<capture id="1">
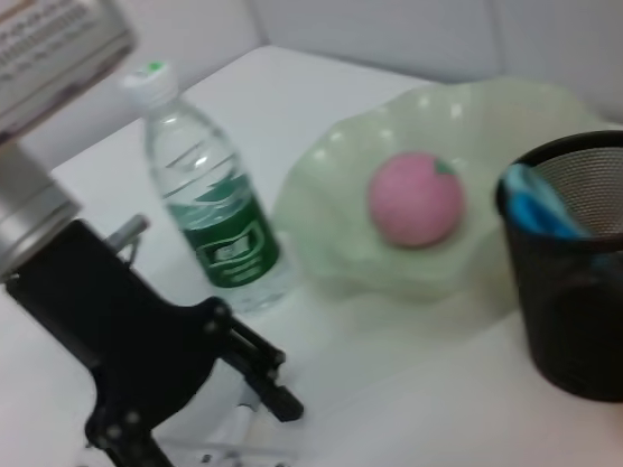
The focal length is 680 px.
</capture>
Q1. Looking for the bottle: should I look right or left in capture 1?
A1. left

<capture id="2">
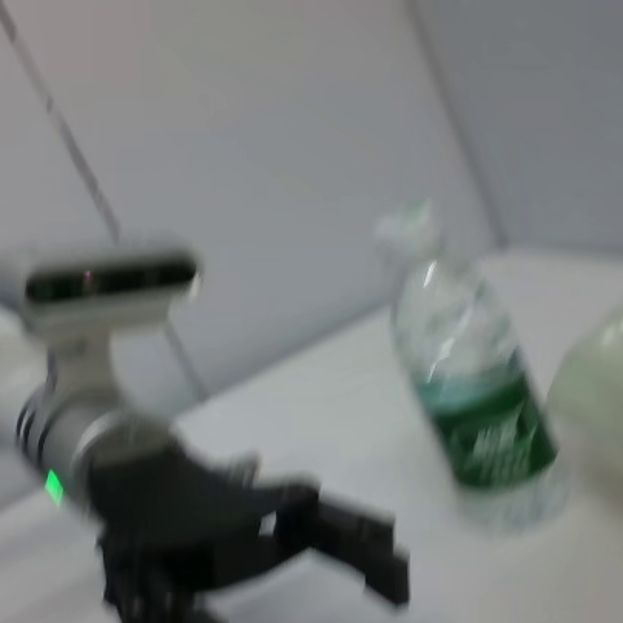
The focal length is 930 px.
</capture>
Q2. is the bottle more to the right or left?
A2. right

